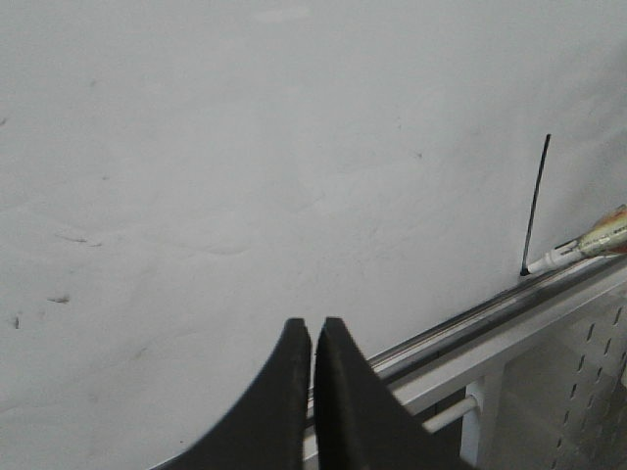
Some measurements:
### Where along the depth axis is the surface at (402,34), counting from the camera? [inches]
The depth is 8.5 in.

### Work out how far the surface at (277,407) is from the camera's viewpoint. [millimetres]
Maybe 75 mm.

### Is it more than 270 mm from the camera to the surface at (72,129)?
Nope.

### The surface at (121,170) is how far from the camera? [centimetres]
18.4 cm from the camera.

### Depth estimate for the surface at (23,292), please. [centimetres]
Looks like 18.6 cm.

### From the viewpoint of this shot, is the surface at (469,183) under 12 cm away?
Nope.

